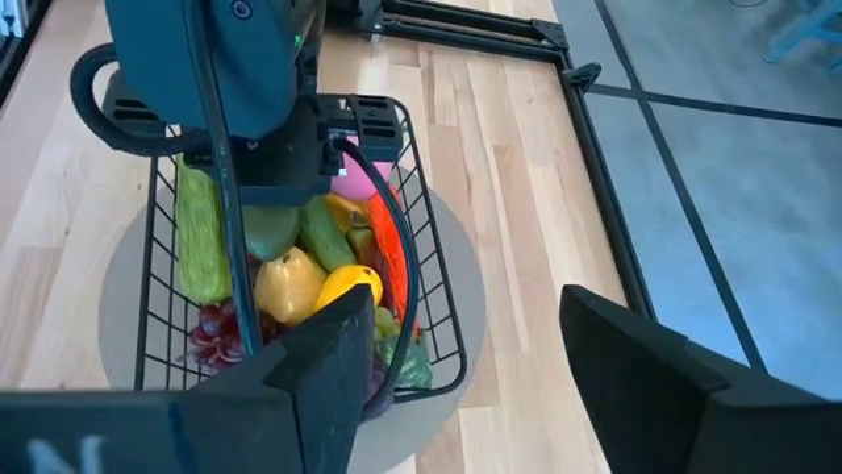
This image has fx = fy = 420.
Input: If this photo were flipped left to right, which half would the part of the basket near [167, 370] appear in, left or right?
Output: Right
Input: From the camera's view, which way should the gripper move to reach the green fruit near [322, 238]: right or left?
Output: Left
